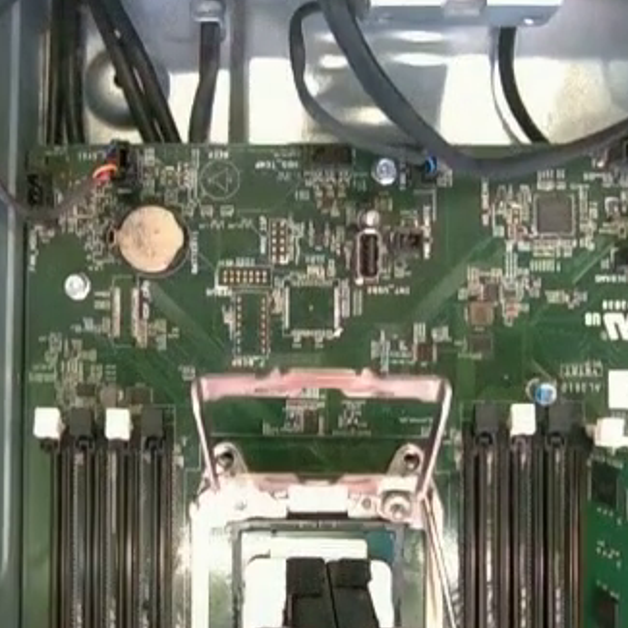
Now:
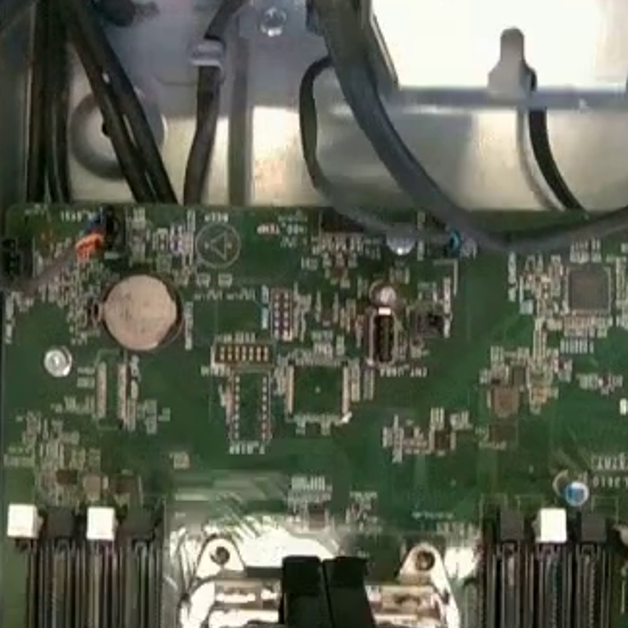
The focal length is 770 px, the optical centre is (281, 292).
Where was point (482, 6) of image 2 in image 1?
out of view
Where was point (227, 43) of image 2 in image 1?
[226, 3]
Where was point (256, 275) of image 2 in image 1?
[254, 206]
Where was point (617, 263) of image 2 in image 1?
[580, 190]
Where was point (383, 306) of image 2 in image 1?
[368, 227]
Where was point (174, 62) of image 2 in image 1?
[179, 22]
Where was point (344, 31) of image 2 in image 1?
out of view
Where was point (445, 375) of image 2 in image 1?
[426, 293]
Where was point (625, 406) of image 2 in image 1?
[589, 319]
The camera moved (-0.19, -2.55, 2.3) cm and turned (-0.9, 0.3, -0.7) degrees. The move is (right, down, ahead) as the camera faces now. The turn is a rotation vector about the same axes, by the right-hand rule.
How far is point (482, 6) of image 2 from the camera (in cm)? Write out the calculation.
Same point in image 1: out of view, so can't triangulate
Depth ≈ 13.0 cm
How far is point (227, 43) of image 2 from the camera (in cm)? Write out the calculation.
Same point in image 1: (226, 3)
Lens distortion: small
With the camera's turn undone = (226, 3) rotated by (0.9, -0.3, 0.7) degrees = (225, -12)
Parallax in y = -12 - 43 = -55 px
Pixels from centre = -12 - 292 = -304 px
Depth = (focal length · move down - pixels from centre · move ahead) / parallax = (770 · (-2.55) - (-304) · 2.3) / (-55) = (-1963.5 - (-699.2)) / (-55) = -1264.3 / (-55) = 23.0 cm
